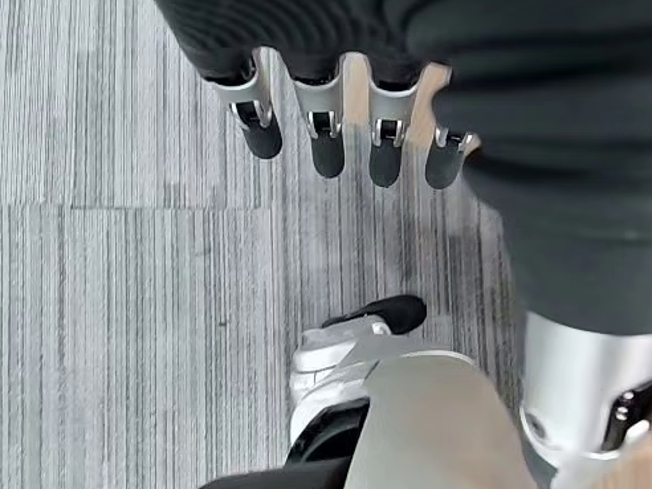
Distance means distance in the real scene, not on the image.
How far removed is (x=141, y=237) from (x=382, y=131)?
618mm

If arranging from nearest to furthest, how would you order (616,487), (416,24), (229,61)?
(416,24) < (229,61) < (616,487)

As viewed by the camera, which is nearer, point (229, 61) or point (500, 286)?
point (229, 61)

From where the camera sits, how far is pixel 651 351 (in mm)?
65

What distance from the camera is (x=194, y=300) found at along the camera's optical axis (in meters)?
0.676

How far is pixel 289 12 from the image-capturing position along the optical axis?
8.4 cm

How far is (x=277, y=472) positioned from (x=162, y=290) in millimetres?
635

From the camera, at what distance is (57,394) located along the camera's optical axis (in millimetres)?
646

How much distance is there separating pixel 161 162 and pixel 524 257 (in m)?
0.717

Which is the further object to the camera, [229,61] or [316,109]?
[316,109]

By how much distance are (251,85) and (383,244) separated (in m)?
0.577

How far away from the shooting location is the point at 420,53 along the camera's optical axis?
0.233 feet

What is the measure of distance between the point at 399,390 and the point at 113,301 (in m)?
0.663

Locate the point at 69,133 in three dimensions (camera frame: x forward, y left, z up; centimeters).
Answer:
(71.1, 40.3, 17.3)

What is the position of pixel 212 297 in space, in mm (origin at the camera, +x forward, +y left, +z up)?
(678, 181, -87)

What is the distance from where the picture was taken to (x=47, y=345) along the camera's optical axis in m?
0.658

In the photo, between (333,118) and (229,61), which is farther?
(333,118)

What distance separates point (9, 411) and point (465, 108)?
80.6 cm

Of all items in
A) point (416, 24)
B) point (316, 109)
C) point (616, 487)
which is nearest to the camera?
point (416, 24)

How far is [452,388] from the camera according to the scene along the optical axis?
109 mm

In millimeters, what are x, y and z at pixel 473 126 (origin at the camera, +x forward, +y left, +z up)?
(67, -24, 19)

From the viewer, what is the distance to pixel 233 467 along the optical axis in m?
0.639

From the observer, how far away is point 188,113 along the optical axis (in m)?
0.724
